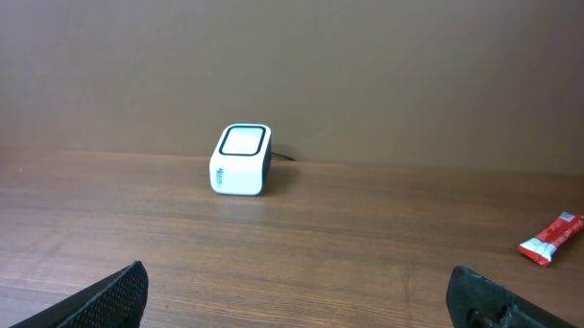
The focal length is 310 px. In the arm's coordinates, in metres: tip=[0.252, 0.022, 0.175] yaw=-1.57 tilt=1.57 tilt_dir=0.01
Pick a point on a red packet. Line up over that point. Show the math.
Red packet: at (538, 248)
Spot straight below the gripper: below the image
Error right in the image ≈ 0.285 m
Error up in the image ≈ 0.227 m
Image right, in the arm's axes = (cos(yaw), sin(yaw)) = (cos(-1.57), sin(-1.57)) = (0.001, -1.000)
Image up, in the arm's axes = (-sin(yaw), cos(yaw)) = (1.000, 0.001)
Move = error right × image right + error up × image up = 0.285 × (0.001, -1.000) + 0.227 × (1.000, 0.001) = (0.227, -0.285) m
Goal = tip + move = (0.252, 0.022) + (0.227, -0.285) = (0.479, -0.263) m
Length of the move = √(0.227² + (-0.285)²) = 0.364 m
Lined up already (within 0.02 m)? 0.364 ≥ 0.02, so no
